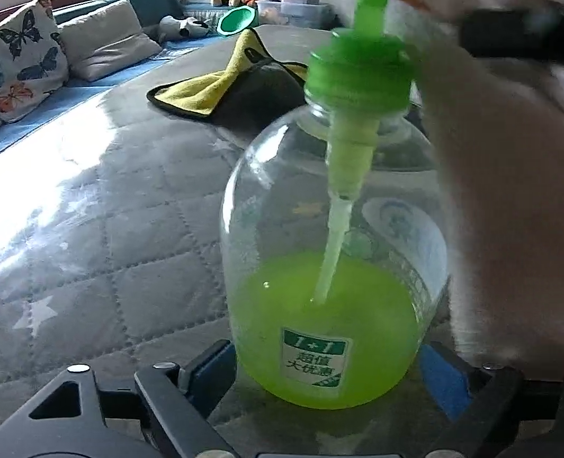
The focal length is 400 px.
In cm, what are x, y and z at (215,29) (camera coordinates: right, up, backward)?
(-46.3, 129.4, -231.3)

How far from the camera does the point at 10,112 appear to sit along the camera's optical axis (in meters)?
1.282

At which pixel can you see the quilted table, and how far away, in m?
(64, 223), 0.245 m

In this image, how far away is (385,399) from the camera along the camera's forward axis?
15.4cm

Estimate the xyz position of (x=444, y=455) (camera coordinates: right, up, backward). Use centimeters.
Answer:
(2.8, -4.0, -5.7)

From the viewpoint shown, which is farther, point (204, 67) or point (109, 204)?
point (204, 67)

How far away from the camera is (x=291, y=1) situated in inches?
84.83

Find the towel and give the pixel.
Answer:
[540,207]

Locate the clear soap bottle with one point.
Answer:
(329,250)

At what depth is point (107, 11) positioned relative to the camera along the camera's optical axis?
1774 millimetres

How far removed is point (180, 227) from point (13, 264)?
117mm

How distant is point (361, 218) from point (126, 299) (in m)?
0.144

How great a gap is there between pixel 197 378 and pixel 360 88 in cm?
8.9

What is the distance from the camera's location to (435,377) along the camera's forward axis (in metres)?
0.109

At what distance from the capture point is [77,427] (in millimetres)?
65

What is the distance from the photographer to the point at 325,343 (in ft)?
0.382

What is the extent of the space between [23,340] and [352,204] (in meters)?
0.178

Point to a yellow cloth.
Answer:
(217,85)

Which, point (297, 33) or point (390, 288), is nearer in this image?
point (390, 288)

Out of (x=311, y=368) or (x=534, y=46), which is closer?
(x=534, y=46)

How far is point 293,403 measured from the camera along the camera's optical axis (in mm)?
147
